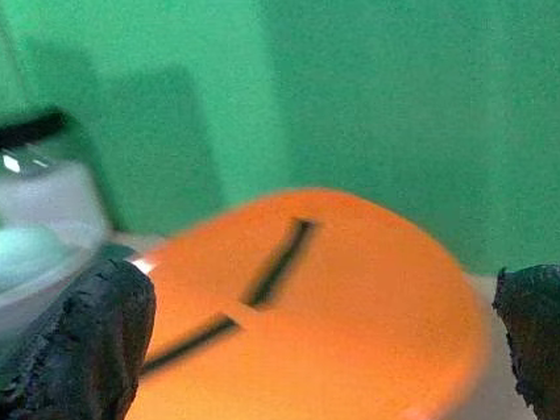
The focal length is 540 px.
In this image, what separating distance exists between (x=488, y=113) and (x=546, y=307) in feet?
0.963

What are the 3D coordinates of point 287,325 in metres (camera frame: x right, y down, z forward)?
(0.004, 0.066, 0.296)

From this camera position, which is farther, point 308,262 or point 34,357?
point 308,262

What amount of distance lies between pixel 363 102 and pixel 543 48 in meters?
0.126

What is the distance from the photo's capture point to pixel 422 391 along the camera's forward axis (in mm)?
220

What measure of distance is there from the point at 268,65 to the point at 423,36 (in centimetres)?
13.0

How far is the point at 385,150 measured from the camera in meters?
0.405

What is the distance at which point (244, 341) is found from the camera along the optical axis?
0.293 metres

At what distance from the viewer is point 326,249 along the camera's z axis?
13.79 inches

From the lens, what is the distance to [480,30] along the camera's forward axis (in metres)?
0.333

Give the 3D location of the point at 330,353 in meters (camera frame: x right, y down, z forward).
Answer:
(0.025, 0.073, 0.267)

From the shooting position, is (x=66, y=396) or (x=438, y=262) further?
(x=438, y=262)

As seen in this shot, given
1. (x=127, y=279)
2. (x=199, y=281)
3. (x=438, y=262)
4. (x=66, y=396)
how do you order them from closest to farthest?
(x=66, y=396) < (x=127, y=279) < (x=438, y=262) < (x=199, y=281)

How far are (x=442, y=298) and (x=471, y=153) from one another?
137mm

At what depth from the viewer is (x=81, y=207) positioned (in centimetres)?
58.8

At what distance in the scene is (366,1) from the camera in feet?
1.203

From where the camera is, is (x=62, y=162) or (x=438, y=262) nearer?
(x=438, y=262)

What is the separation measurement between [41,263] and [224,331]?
0.597 ft

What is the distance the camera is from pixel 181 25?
1.532 feet

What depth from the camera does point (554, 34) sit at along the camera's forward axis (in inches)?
12.20

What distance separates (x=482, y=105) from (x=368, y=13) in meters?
0.100

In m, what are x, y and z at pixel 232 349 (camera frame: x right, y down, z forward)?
(-0.026, 0.077, 0.289)

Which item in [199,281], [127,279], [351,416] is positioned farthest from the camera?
[199,281]
